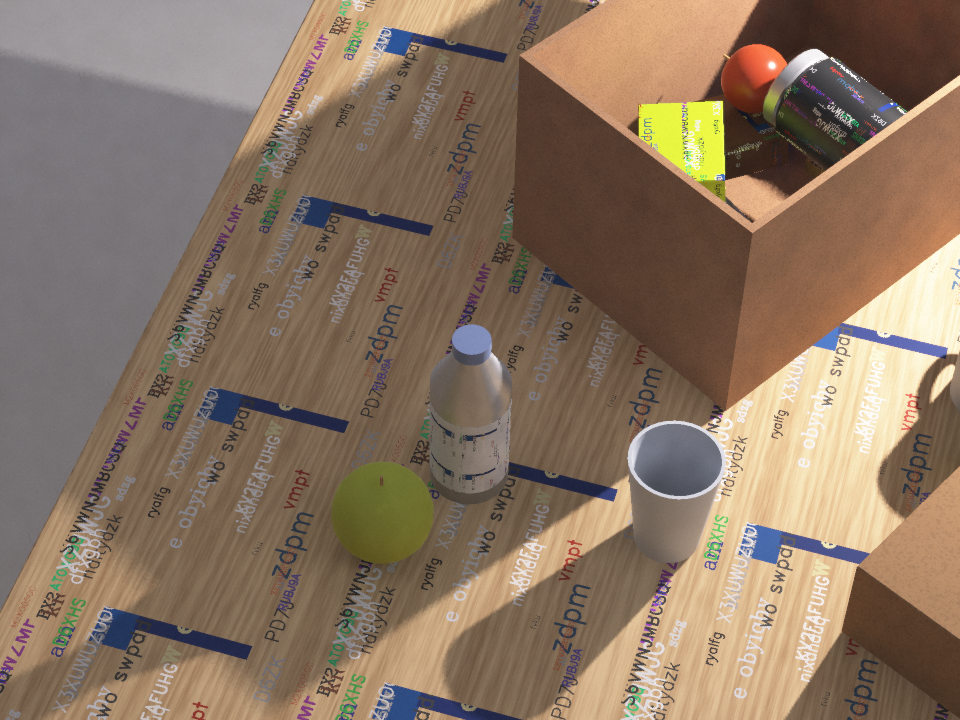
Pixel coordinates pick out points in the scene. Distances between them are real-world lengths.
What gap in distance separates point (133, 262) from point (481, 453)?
1.269 meters

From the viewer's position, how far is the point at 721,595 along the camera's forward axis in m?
1.918

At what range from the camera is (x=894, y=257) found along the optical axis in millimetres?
2092

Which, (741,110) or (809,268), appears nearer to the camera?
(809,268)

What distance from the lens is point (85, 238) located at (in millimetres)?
3118

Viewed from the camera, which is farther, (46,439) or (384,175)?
(46,439)

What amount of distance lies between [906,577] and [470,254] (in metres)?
0.521

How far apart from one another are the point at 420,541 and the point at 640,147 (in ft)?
1.158

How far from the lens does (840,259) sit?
2.013 metres

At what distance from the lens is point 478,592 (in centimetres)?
191.6

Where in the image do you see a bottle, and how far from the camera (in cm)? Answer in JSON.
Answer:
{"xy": [470, 419], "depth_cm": 188.4}

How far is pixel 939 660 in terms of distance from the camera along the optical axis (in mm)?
1824

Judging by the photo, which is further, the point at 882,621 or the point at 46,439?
the point at 46,439

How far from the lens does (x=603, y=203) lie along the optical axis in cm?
200.6

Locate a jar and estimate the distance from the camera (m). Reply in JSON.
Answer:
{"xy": [826, 108], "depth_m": 2.042}

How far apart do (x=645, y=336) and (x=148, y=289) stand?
3.750 ft

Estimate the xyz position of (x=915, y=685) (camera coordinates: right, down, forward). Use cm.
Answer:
(33.2, 24.8, 186.7)

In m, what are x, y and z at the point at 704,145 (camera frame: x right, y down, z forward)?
(0.189, -0.180, 2.059)

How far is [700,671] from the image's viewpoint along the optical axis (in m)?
1.874
